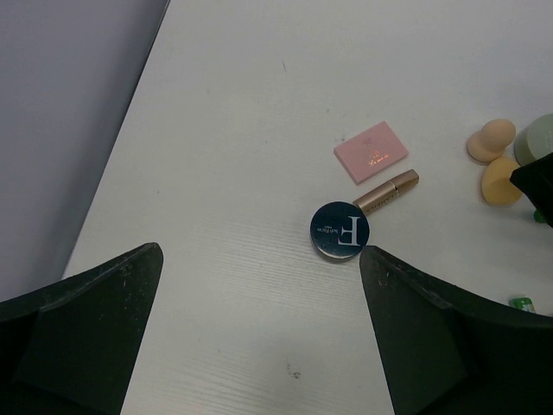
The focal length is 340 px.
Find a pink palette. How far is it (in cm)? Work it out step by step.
Pixel: (373, 150)
Endpoints: (344, 167), (397, 137)
Apparent size = sqrt((397 - 344)**2 + (167 - 137)**2) = 61 px
Real size ~ 7.5 cm
Distance from the camera = focal length * real size / apparent size = 340 * 7.5 / 61 = 41.8 cm
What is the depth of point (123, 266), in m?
0.114
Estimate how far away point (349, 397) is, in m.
0.336
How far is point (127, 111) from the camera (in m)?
0.453
